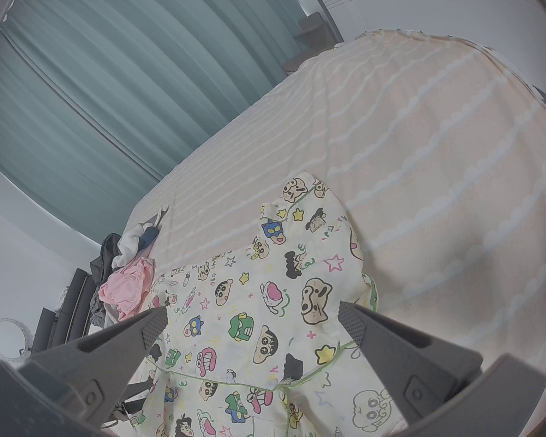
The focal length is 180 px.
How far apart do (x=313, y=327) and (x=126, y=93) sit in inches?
65.43

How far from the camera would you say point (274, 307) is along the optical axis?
253mm

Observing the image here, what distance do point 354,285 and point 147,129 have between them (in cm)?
162.4

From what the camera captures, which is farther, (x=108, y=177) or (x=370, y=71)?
(x=108, y=177)

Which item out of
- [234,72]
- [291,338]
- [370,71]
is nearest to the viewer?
[291,338]

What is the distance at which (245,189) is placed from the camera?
1.609 ft

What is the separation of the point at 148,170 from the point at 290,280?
65.42 inches

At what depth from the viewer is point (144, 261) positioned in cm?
54.2

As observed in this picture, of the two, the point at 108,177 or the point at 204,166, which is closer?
the point at 204,166

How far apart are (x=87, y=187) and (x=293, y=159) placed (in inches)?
84.19

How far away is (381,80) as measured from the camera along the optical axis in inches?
11.73

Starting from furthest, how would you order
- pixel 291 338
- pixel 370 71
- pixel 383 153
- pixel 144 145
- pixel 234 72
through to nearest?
pixel 144 145 > pixel 234 72 > pixel 370 71 > pixel 383 153 > pixel 291 338

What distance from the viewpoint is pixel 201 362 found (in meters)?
0.252

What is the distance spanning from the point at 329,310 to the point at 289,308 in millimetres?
70

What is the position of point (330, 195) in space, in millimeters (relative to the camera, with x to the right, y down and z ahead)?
(98, -38, 306)

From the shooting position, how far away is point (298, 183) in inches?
13.36

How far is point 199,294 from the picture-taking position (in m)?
0.353

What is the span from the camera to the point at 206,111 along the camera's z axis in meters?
1.182

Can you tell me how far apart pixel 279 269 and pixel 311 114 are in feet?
1.435

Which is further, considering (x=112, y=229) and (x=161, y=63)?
(x=112, y=229)

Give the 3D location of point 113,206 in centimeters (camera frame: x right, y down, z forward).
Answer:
(-172.4, -13.2, 152.6)

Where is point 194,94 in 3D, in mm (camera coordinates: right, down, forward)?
(-537, -894, 1071)

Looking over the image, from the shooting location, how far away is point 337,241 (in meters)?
0.225
